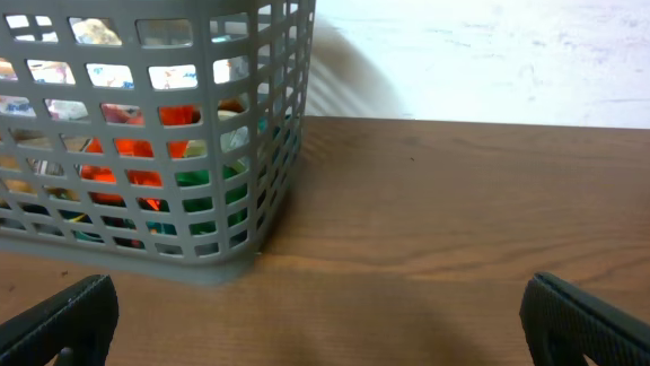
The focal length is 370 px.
- Tell me which of the container at column 191, row 268 and the point at column 411, row 209 sits nearer to the lens.
- The container at column 191, row 268
- Judging from the image, how far is the container at column 191, row 268 from the point at column 445, row 188 in mm?
- Around 301 mm
- Tell me the distance between the camera and the point at column 148, row 14. In mm, please.
- Around 171 mm
- Is the point at column 354, row 92 nearer than 300 mm to the camera or not? Return a boolean.
- False
- How far is it from the point at column 411, row 209 over to the point at column 256, row 76 in mm?
- Around 250 mm
